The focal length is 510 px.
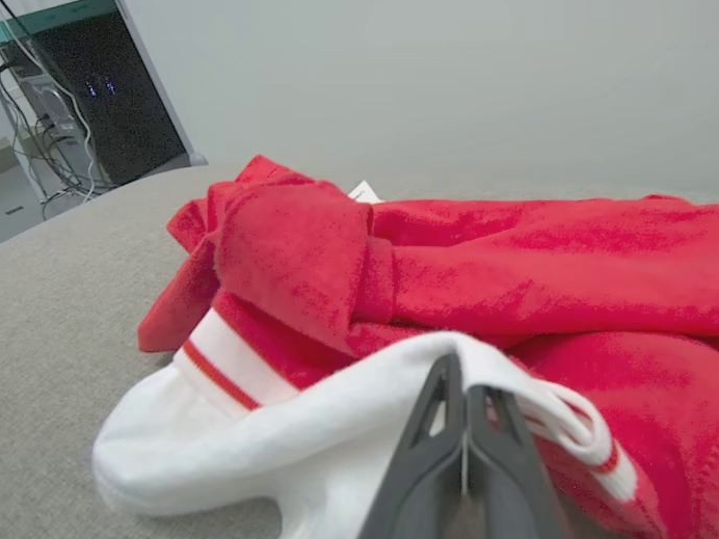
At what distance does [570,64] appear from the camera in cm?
53.8

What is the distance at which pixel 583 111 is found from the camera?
21.73 inches

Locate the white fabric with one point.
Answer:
(403,382)

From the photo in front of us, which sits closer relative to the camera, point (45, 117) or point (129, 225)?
point (129, 225)

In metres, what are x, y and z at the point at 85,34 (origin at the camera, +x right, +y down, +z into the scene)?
(-0.746, -0.646, 1.640)

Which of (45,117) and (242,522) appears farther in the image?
(45,117)

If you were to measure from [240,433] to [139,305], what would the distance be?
0.625 feet

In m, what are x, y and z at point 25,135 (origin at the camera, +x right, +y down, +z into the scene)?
(-0.961, -0.384, 1.729)

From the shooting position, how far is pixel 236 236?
0.14 metres

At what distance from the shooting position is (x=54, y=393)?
0.25m

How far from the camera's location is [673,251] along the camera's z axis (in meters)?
0.18

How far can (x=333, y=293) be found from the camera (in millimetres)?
136

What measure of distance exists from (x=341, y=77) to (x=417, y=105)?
4.84 inches

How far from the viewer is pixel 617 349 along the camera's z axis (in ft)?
0.44

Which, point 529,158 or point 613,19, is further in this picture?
point 529,158

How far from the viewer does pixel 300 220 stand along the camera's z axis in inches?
5.72

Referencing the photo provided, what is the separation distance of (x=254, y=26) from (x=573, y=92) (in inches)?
18.54

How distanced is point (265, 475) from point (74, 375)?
6.54 inches
